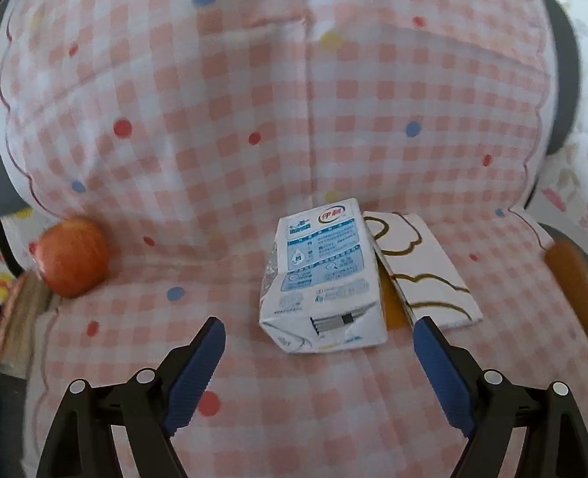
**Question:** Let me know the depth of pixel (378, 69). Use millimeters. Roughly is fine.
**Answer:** 157

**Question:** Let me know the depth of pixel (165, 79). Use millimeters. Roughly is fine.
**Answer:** 129

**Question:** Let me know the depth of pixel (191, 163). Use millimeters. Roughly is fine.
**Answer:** 172

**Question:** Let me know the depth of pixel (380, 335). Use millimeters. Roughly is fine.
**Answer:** 137

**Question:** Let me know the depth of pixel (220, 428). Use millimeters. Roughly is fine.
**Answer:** 113

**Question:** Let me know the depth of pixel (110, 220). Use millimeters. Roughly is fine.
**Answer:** 203

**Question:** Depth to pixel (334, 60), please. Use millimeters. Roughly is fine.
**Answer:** 150

